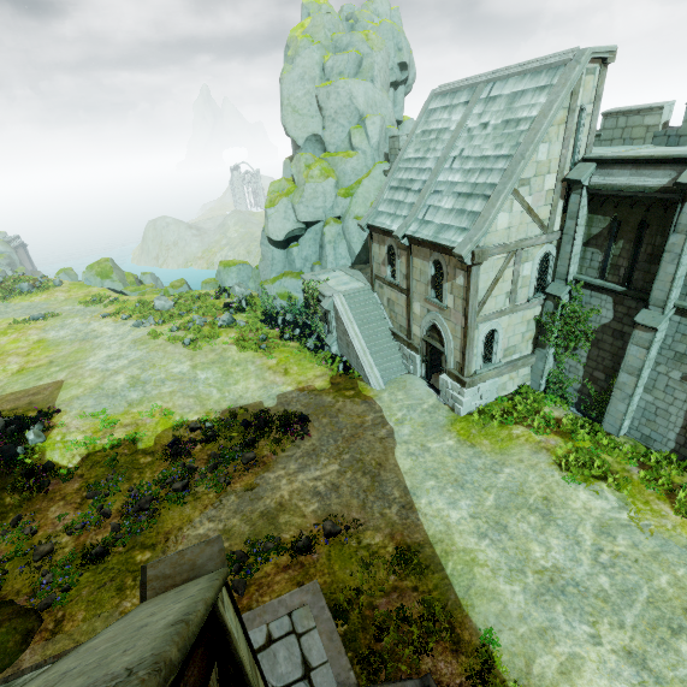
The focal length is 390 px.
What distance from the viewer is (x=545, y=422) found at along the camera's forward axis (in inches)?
647

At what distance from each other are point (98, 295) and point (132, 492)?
27.3 meters

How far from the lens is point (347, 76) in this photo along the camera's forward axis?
85.6ft

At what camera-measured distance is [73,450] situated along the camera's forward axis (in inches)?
663

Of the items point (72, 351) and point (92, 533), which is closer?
point (92, 533)

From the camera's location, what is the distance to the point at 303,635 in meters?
9.31

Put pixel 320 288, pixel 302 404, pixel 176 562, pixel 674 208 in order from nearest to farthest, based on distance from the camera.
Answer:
pixel 176 562 → pixel 674 208 → pixel 302 404 → pixel 320 288

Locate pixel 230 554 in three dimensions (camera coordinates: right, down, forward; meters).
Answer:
(-3.74, 6.92, 12.43)

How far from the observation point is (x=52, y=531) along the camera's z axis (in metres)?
14.0

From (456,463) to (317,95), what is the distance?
25868mm

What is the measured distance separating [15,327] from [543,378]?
38.2m

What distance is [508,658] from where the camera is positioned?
31.5ft

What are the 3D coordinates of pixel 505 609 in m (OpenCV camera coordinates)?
(4.41, 7.26, 10.60)

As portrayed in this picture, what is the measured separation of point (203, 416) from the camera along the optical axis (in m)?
19.5

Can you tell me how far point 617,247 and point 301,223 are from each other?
19220 mm

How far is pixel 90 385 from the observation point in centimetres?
2098

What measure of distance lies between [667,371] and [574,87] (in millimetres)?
10412

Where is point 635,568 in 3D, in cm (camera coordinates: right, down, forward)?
(819, 633, 1108)

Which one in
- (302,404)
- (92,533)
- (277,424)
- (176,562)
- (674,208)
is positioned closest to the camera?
(176,562)

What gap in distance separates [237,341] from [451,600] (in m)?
18.5

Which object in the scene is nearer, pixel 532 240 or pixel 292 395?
pixel 532 240

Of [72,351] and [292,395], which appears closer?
[292,395]

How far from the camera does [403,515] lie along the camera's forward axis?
13.6 meters
